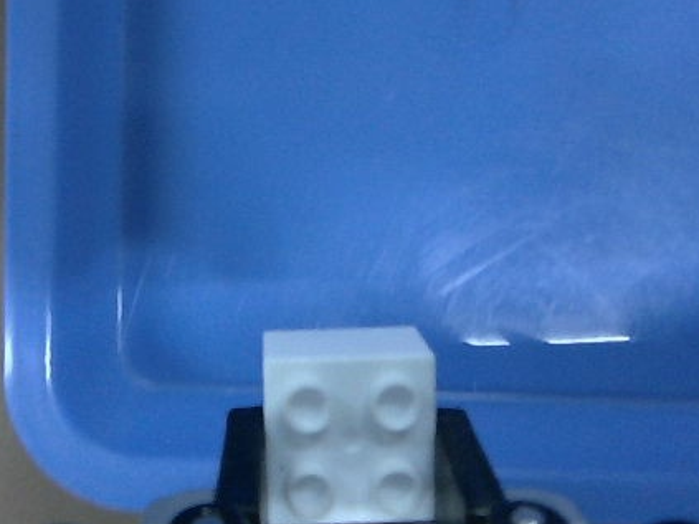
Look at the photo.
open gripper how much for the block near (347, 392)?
about 1.3 in
